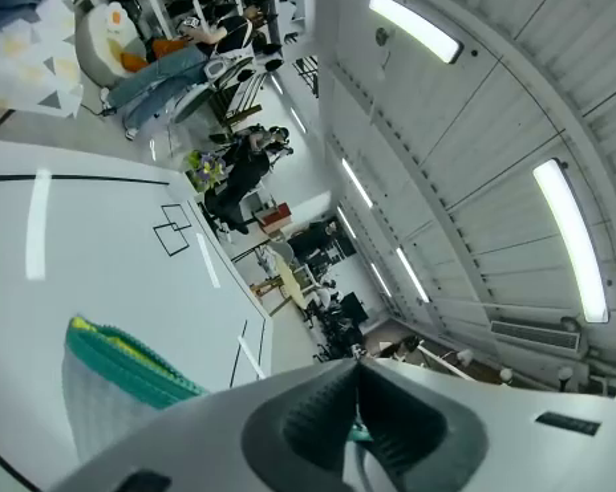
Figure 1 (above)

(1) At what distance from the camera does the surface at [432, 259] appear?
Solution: about 3.14m
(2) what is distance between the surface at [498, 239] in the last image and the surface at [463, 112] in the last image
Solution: about 1.42m
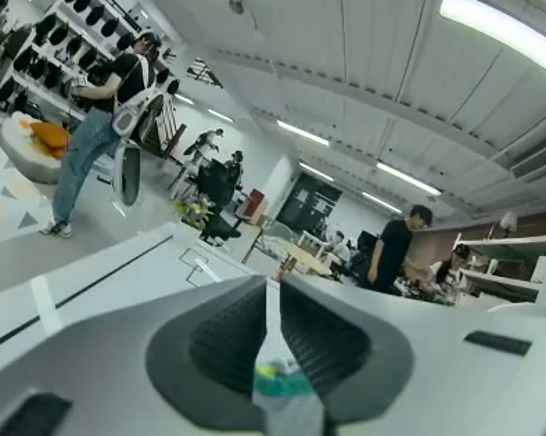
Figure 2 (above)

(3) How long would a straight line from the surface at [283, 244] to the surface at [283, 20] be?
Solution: about 2.57m
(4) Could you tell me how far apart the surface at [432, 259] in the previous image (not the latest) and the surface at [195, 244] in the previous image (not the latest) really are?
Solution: about 3.62m
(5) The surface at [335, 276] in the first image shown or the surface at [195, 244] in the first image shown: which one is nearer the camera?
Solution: the surface at [195, 244] in the first image shown
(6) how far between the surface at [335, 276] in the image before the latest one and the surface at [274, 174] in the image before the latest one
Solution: about 2.83m
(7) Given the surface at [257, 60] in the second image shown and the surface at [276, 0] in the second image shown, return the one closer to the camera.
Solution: the surface at [276, 0] in the second image shown
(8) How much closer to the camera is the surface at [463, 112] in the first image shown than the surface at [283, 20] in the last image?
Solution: 0.39m
